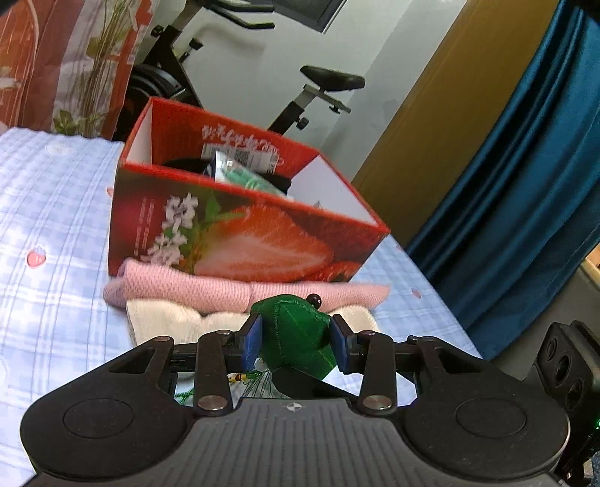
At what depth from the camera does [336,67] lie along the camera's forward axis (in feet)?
3.56

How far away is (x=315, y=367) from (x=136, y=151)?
252 mm

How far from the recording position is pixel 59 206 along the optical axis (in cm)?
25.3

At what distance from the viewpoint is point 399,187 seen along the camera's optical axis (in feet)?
2.72

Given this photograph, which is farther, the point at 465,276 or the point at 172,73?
the point at 172,73

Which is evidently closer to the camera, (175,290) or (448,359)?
(448,359)

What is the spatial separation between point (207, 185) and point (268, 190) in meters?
0.15

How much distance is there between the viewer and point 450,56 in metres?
0.56

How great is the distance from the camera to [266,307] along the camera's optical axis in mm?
145

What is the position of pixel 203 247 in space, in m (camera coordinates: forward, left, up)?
(0.252, 0.086, 0.006)

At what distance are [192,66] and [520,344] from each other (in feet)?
4.95

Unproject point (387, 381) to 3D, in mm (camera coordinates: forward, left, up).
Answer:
(69, -26, -35)

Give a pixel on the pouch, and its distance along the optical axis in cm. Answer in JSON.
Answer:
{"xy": [294, 339], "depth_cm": 14.2}

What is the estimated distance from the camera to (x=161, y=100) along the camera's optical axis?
1.049 feet

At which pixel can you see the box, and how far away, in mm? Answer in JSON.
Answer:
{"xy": [240, 244], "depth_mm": 264}

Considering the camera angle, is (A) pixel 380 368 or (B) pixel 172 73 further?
(B) pixel 172 73

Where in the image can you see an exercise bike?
[319,86]

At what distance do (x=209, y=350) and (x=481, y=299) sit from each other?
80.3 cm

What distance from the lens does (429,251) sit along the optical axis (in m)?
0.94

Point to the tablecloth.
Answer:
[49, 232]

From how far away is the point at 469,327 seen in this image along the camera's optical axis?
601 mm
